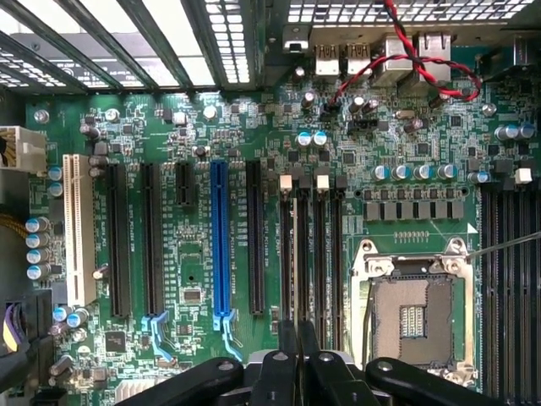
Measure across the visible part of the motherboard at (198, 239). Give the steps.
Real size ≈ 27.0 cm
Endpoints: (28, 246), (480, 228)
Apparent size = √((480 - 28)² + (246 - 228)²) = 452 px
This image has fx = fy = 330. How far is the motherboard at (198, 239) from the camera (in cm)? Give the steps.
Distance from the camera = focal length · real size / apparent size = 330 · 27.0 / 452 = 19.7 cm
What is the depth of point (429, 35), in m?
0.170
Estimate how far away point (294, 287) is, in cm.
20.2
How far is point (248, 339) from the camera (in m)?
0.203
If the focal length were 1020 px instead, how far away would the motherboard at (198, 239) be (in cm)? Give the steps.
Distance from the camera = focal length · real size / apparent size = 1020 · 27.0 / 452 = 60.9 cm
